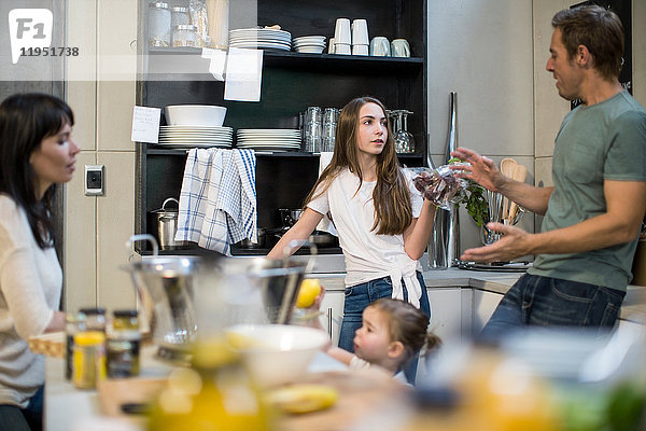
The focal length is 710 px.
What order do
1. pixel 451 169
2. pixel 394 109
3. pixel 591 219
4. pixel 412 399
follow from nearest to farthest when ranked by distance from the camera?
pixel 412 399 < pixel 591 219 < pixel 451 169 < pixel 394 109

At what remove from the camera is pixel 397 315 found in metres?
1.90

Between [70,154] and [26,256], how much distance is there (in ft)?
1.16

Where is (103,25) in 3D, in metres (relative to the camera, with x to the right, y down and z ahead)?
(-1.02, -0.88, 3.30)

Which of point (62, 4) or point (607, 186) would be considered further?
point (62, 4)

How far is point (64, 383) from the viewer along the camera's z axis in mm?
1161

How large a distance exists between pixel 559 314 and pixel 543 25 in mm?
2233

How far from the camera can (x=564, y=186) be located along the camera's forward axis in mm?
1939

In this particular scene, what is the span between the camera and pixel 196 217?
3.04 metres

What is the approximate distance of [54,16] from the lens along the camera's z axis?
3232 mm

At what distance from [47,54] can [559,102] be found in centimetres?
248

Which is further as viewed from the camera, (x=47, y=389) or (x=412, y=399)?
(x=47, y=389)

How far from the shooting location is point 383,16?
356cm

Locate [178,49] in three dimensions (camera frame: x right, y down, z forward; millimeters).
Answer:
(-627, -721, 3074)

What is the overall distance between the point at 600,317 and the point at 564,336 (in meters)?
1.36

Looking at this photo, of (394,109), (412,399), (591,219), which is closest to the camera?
(412,399)

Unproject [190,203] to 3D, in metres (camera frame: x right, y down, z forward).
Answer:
(-0.57, -0.05, 3.03)

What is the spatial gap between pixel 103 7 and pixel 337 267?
1.62m

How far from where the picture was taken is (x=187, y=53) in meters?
3.12

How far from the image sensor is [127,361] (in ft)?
3.61

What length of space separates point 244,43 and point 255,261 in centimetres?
214

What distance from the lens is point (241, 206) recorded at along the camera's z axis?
10.1 feet

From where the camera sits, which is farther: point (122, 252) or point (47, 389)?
point (122, 252)
